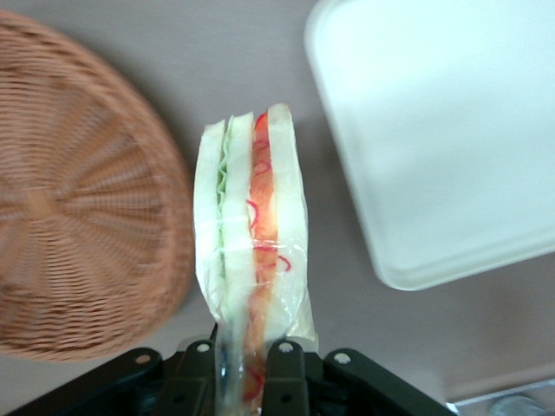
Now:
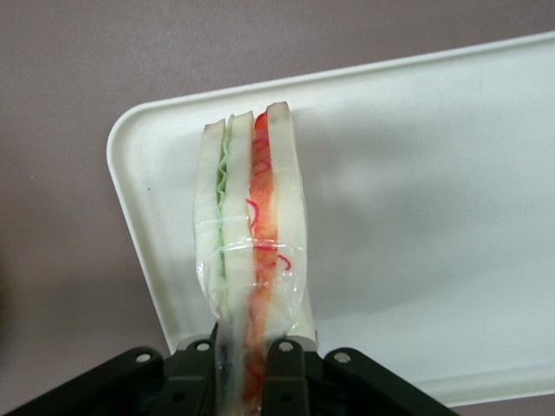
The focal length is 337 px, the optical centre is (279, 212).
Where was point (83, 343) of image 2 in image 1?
hidden
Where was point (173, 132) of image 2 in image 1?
[353, 15]
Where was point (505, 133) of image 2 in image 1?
out of view
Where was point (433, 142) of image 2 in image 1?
out of view
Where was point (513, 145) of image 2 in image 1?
out of view
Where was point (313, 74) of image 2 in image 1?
out of view
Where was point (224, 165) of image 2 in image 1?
moved
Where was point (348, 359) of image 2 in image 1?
on the gripper
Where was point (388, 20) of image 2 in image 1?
out of view
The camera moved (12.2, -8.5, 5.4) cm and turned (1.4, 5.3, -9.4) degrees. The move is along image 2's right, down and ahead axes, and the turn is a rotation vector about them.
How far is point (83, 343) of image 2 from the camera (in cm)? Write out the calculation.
Same point in image 1: hidden, so can't triangulate
Depth by eye ≈ 26.2 cm
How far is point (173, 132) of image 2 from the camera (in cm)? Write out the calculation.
Same point in image 1: (353, 15)
Lens distortion: small
With the camera's turn undone = (353, 15) rotated by (-1.4, -5.3, 9.4) degrees = (350, 41)
Parallax in x = 350 - 173 = 177 px
Pixels from centre = 350 - 279 = 71 px
Depth = (focal length × move right - pixels from centre × move ahead) / parallax = (337 × 12.2 - 71 × 5.4) / 177 = (4111.4 - 383.4) / 177 = 3728 / 177 = 21.1 cm
